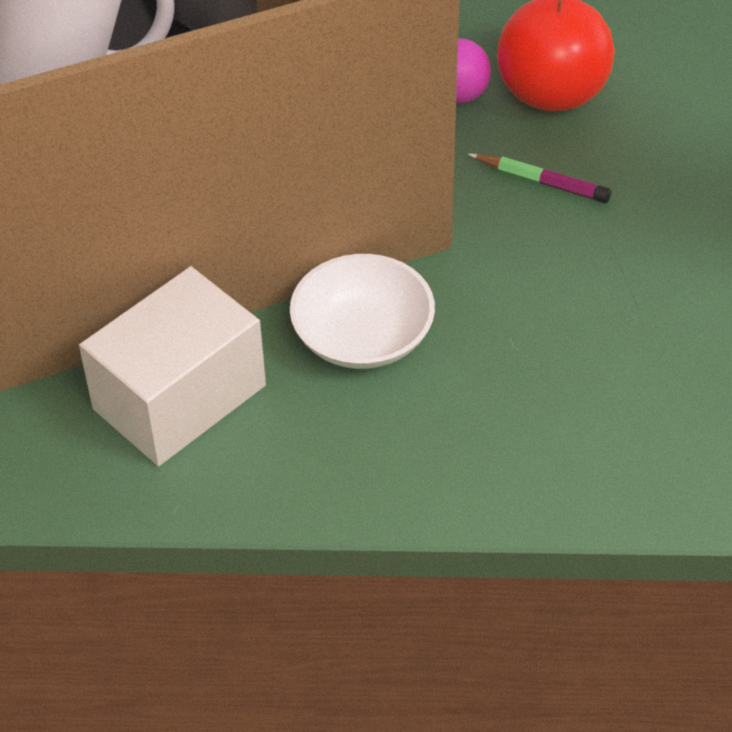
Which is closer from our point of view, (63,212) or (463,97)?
(63,212)

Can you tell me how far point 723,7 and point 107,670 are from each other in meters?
1.015

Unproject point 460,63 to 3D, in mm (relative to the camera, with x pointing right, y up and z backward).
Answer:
(62, 198, -1180)

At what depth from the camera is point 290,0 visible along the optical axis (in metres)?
1.278

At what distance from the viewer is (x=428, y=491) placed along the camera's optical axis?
1.012 m

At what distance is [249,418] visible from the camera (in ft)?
3.434

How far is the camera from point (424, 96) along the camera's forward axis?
102.0 cm

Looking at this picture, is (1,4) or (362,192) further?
(362,192)

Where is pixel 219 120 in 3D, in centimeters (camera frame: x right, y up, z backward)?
(-7.9, 13.3, -97.1)

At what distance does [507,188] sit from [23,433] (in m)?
0.349

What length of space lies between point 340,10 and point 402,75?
0.068 metres

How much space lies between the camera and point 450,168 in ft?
3.523

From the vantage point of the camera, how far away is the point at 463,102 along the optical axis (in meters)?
1.201

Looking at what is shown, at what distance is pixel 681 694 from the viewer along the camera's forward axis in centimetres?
188.9

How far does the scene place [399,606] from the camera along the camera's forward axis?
1961 mm

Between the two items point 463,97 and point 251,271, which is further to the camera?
point 463,97

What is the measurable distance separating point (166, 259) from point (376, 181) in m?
0.132
